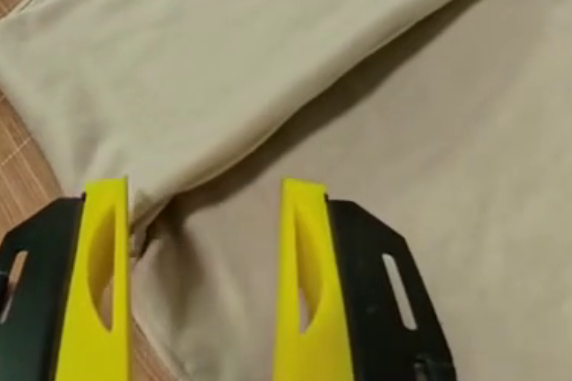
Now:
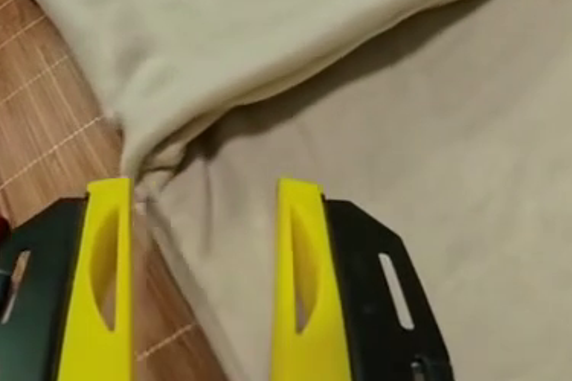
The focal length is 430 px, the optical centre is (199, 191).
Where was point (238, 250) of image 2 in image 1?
[212, 322]
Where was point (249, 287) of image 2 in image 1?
[225, 356]
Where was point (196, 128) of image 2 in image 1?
[155, 211]
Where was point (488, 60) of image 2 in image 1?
[443, 87]
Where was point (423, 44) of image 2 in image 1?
[374, 82]
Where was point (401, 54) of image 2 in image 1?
[353, 96]
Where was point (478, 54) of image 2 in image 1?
[432, 82]
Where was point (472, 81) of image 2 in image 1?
[427, 114]
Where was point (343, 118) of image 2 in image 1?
[300, 174]
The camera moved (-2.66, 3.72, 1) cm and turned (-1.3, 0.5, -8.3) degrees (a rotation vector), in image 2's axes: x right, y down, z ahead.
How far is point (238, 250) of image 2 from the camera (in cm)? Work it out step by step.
Same point in image 1: (212, 322)
Lens distortion: small
Corrected for the turn = (212, 322) rotated by (1.3, -0.5, 8.3) degrees = (190, 312)
Shift in y = 312 - 250 = 62 px
Pixels from centre = 312 - 191 = 121 px
Depth = (focal length * move down - pixels from centre * move ahead) / shift = (430 * 3.72 - 121 * 1) / 62 = (1599.6 - 121) / 62 = 1478.6 / 62 = 23.8 cm
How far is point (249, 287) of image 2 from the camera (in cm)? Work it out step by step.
Same point in image 1: (225, 356)
Lens distortion: too large to triangulate
Depth ~ 22.0 cm
